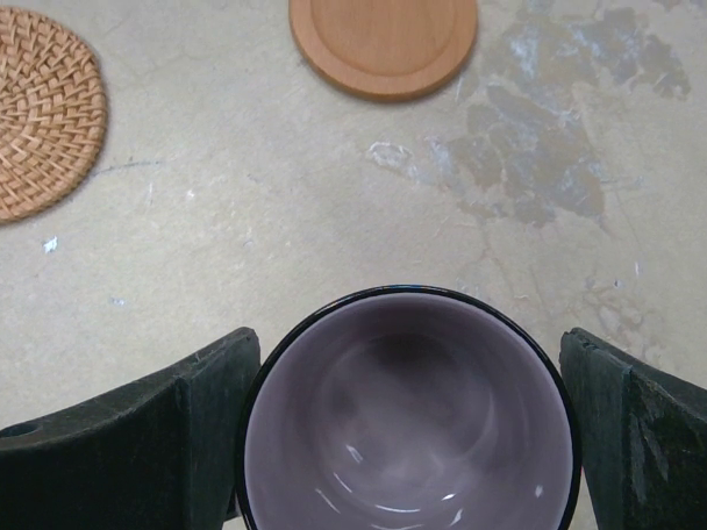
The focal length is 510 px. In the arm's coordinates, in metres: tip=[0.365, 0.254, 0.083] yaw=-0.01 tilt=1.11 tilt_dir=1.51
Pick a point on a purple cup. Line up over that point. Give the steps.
Purple cup: pixel (411, 450)
Spot straight below the gripper: (409, 338)
Gap right in the picture: about 0.002 m
Gap up in the picture: about -0.033 m
Picture right, in the arm's axes = (cos(yaw), sin(yaw)) = (cos(-0.01), sin(-0.01)) = (1.000, -0.010)
Picture up, in the arm's axes = (-sin(yaw), cos(yaw)) = (0.010, 1.000)
Move = gap right * picture right + gap up * picture up = 0.002 * (1.000, -0.010) + (-0.033) * (0.010, 1.000) = (0.002, -0.033) m
New position = tip + move = (0.365, 0.254) + (0.002, -0.033) = (0.367, 0.221) m
Length of the move = sqrt(0.002^2 + (-0.033)^2) = 0.033 m
Lined up already (within 0.02 m)? 0.033 >= 0.02, so no
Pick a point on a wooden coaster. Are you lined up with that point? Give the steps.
Wooden coaster: pixel (386, 47)
Spot straight below the gripper: (409, 338)
Gap right in the picture: about -0.004 m
Gap up in the picture: about 0.144 m
Picture right, in the arm's axes = (cos(yaw), sin(yaw)) = (cos(-0.01), sin(-0.01)) = (1.000, -0.010)
Picture up, in the arm's axes = (-sin(yaw), cos(yaw)) = (0.010, 1.000)
Move = gap right * picture right + gap up * picture up = -0.004 * (1.000, -0.010) + 0.144 * (0.010, 1.000) = (-0.003, 0.144) m
New position = tip + move = (0.365, 0.254) + (-0.003, 0.144) = (0.362, 0.398) m
Length of the move = sqrt((-0.003)^2 + 0.144^2) = 0.144 m
Lined up (within 0.02 m)? 0.144 >= 0.02, so no
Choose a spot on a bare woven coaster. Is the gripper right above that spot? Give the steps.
Bare woven coaster: pixel (9, 110)
Spot straight below the gripper: (409, 338)
Gap right in the picture: about -0.163 m
Gap up in the picture: about 0.100 m
Picture right, in the arm's axes = (cos(yaw), sin(yaw)) = (cos(-0.01), sin(-0.01)) = (1.000, -0.010)
Picture up, in the arm's axes = (-sin(yaw), cos(yaw)) = (0.010, 1.000)
Move = gap right * picture right + gap up * picture up = -0.163 * (1.000, -0.010) + 0.100 * (0.010, 1.000) = (-0.162, 0.102) m
New position = tip + move = (0.365, 0.254) + (-0.162, 0.102) = (0.203, 0.356) m
Length of the move = sqrt((-0.162)^2 + 0.102^2) = 0.191 m
Lined up (within 0.02 m)? 0.191 >= 0.02, so no
